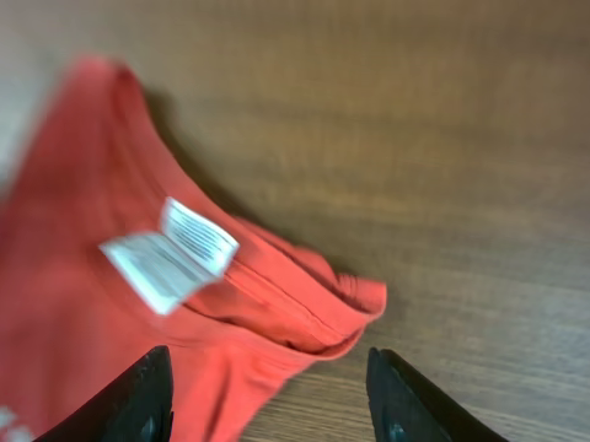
range to the surface at x=243, y=151 - 22.1 cm
range the surface at x=229, y=150 to the surface at x=354, y=19 - 10.5 cm
the surface at x=354, y=19 depth - 23.0 cm
range to the surface at x=44, y=219 - 21.6 cm
depth reading for the surface at x=355, y=329 - 19.7 cm
Distance (the surface at x=531, y=226, the surface at x=243, y=151) - 15.8 cm
depth at the surface at x=531, y=226 - 21.2 cm
distance from camera to the surface at x=229, y=150 - 22.1 cm
